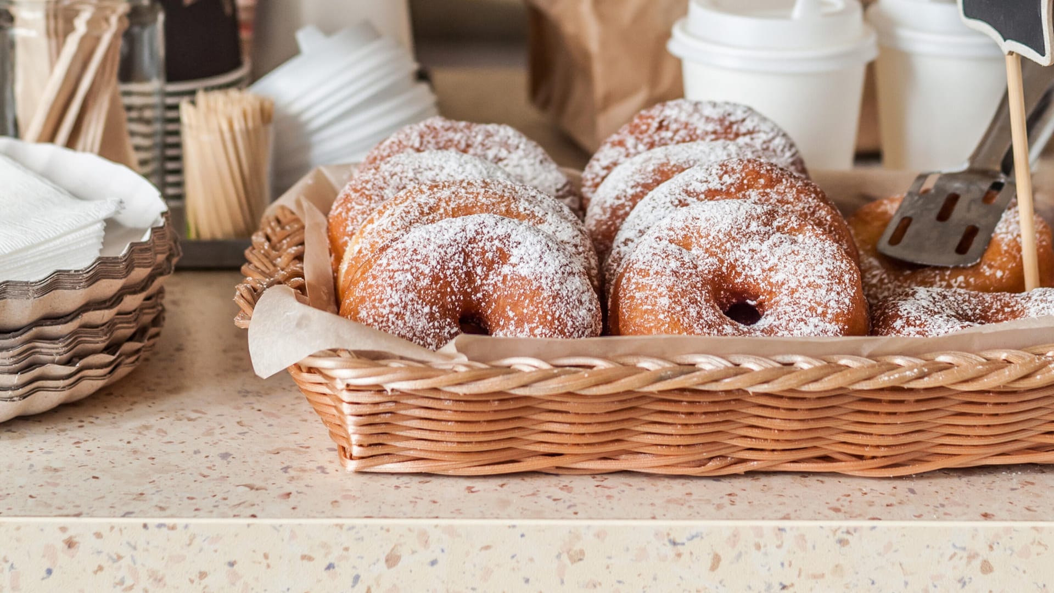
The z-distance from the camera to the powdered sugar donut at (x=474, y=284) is 20.4 in.
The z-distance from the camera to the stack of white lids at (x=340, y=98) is 29.2 in.
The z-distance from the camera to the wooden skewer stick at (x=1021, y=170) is 22.2 in.
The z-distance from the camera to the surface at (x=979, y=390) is 19.4 in.
